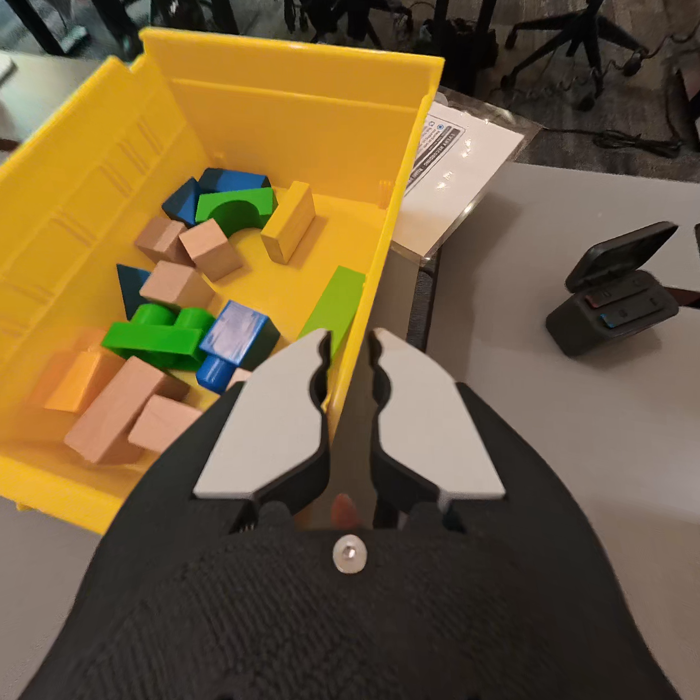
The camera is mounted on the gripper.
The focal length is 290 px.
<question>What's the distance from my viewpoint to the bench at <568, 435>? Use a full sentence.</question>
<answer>The distance from the camera to the bench at <568, 435> is 257 millimetres.</answer>
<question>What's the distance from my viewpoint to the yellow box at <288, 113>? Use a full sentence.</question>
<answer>The distance from the camera to the yellow box at <288, 113> is 220 millimetres.</answer>
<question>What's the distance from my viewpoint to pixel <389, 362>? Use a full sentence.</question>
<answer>The distance from the camera to pixel <389, 362> is 104 millimetres.</answer>
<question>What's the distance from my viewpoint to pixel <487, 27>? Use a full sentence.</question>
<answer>The distance from the camera to pixel <487, 27> is 1245 millimetres.</answer>
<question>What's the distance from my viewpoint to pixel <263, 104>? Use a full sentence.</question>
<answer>The distance from the camera to pixel <263, 104> is 218 millimetres.</answer>
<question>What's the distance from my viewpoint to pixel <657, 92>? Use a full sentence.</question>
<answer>The distance from the camera to pixel <657, 92> is 1429 millimetres.</answer>
